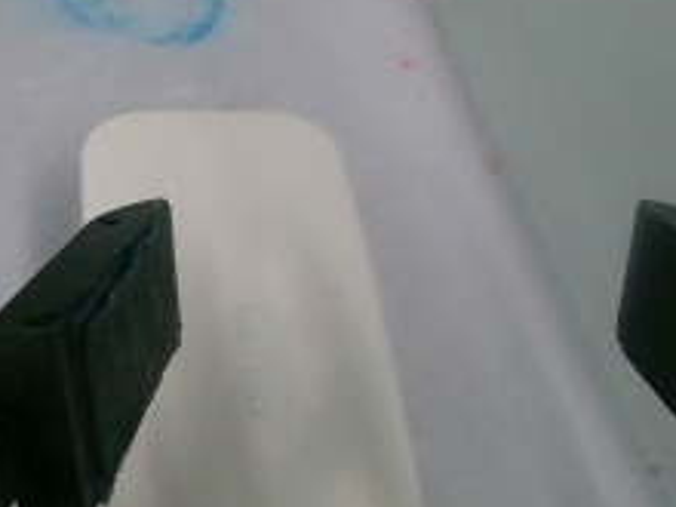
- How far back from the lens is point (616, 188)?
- roughly 0.183 metres
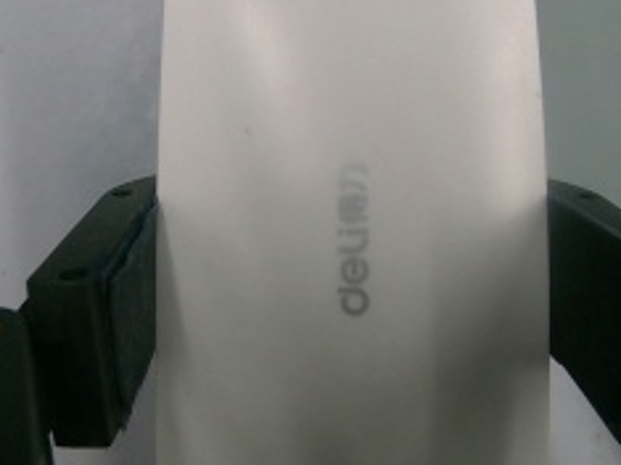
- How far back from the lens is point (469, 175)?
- roughly 0.088 metres
